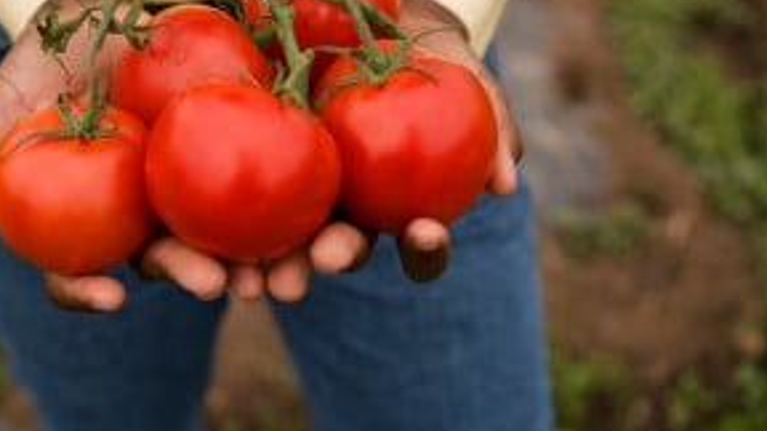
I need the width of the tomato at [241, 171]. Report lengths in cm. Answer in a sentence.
The real width of the tomato at [241, 171] is roughly 7.2 cm.
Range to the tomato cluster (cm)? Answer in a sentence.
The distance from the camera to the tomato cluster is 80.9 cm.
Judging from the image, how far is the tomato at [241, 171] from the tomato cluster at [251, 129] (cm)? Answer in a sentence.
The actual distance between the tomato at [241, 171] and the tomato cluster at [251, 129] is close to 1.6 cm.
